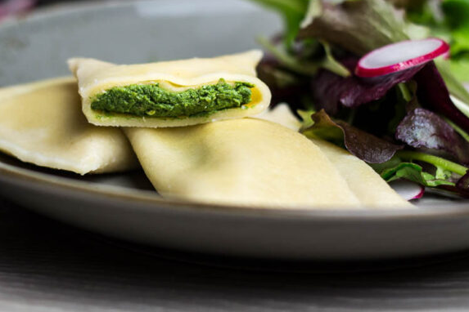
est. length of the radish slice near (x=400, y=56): 37 mm
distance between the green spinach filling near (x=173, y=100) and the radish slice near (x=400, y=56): 99 mm
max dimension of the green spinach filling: 55 mm
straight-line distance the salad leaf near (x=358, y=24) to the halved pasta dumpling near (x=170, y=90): 114 mm
